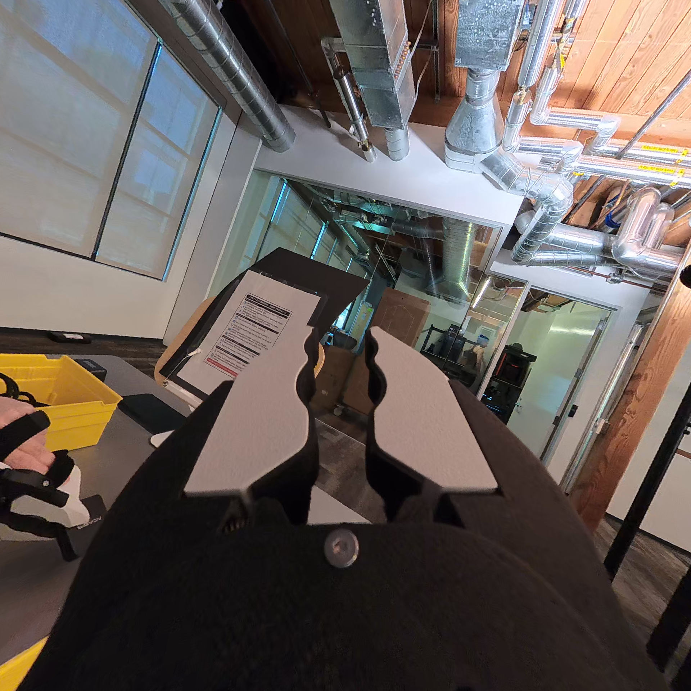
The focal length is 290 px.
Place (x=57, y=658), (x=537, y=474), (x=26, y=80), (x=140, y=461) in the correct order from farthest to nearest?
(x=26, y=80), (x=140, y=461), (x=537, y=474), (x=57, y=658)

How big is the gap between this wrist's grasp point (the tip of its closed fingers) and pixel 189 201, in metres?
3.999

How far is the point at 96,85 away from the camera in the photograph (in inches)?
91.60

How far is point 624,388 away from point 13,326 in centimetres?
492.0

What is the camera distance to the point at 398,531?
0.052 m

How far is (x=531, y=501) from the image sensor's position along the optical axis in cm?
6.1

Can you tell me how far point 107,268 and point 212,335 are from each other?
304.1cm

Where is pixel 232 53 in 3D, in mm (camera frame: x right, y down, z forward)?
(-919, -2379, 2361)

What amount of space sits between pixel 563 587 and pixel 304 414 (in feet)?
0.204

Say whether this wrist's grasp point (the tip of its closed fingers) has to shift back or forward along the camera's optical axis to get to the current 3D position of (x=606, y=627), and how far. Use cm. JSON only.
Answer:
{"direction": "back", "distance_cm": 10.1}

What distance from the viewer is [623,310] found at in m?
3.280

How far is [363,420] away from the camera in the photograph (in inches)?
146.24

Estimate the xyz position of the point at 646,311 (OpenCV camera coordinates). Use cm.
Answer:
(348.1, -39.7, 334.8)

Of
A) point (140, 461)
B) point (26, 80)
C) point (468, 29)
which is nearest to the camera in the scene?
point (140, 461)

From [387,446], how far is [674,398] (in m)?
5.165

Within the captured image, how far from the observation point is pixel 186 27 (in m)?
2.135

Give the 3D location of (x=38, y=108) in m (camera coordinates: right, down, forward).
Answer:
(-2.232, -1.727, 2.109)

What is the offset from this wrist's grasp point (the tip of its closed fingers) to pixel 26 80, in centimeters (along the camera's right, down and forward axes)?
(-221.4, -183.3, 187.0)

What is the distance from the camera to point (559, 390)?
144.84 inches

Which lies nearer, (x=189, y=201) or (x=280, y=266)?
(x=280, y=266)

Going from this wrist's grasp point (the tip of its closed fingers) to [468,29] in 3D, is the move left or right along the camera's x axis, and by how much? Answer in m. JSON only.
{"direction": "right", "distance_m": 0.671}

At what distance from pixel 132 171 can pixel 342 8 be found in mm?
2312

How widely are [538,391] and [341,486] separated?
134.74 inches

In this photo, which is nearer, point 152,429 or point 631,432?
point 152,429

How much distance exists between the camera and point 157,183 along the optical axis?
9.785ft

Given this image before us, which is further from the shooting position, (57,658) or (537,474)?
(537,474)

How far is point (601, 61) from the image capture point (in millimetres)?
2028
